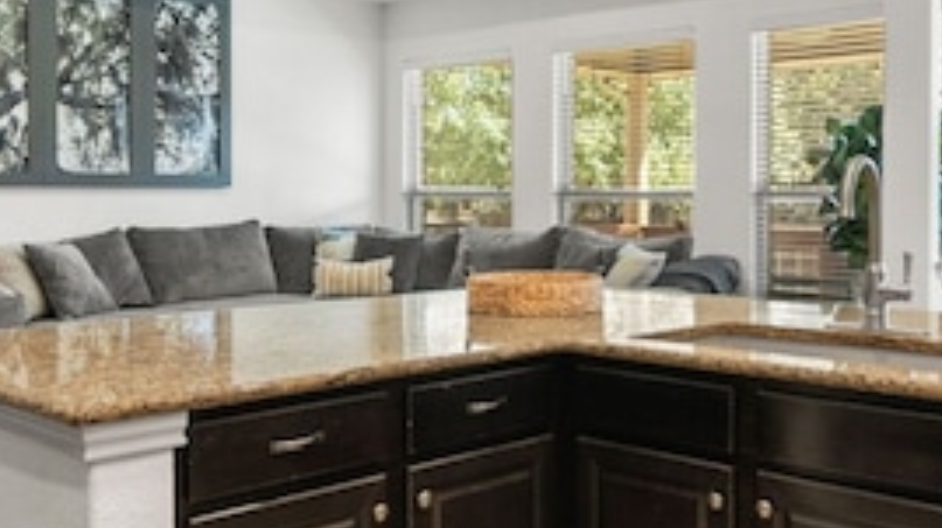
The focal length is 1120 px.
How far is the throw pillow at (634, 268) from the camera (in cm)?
579.3
